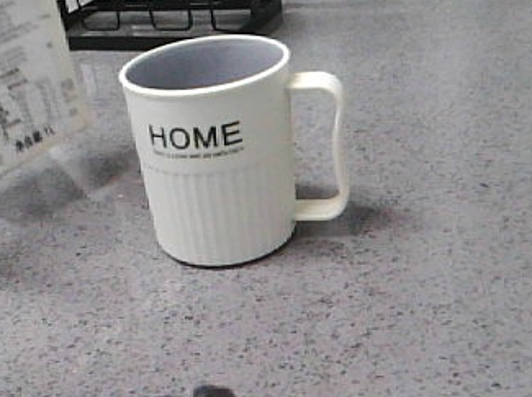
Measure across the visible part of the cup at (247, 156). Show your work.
True span ≈ 11.0 cm
Edge pixels: (218, 36), (271, 253)
Span in pixels = √((271 − 218)² + (253 − 36)²) = 223 px
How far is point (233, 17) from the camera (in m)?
0.754
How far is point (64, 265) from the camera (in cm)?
42.3
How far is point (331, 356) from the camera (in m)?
0.323
